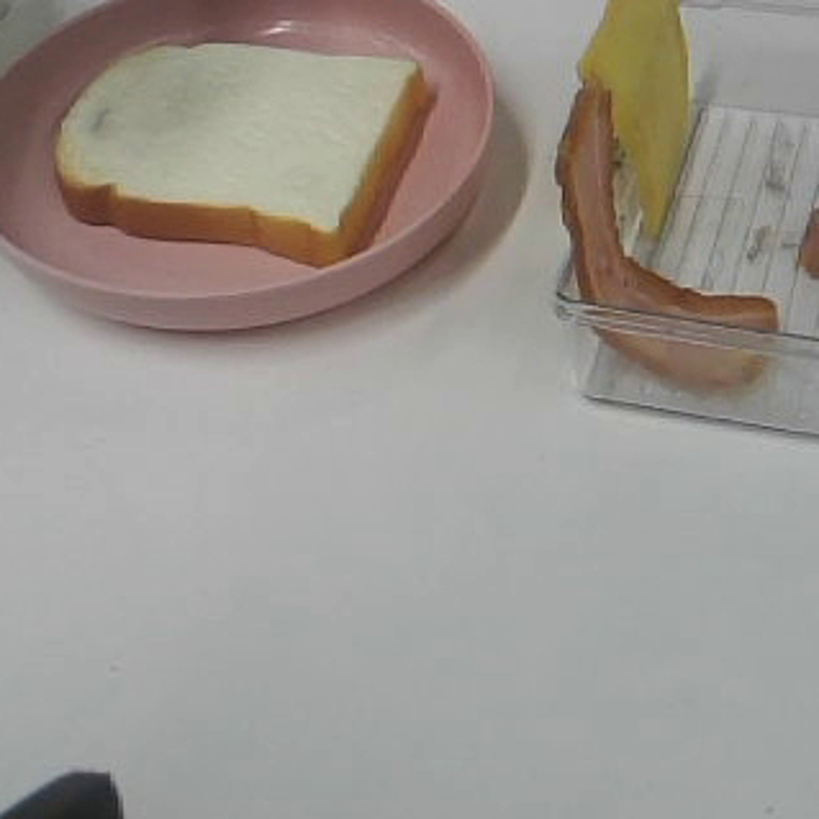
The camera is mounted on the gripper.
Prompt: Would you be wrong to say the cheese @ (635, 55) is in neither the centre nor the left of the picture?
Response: No

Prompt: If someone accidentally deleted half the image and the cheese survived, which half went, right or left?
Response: Left

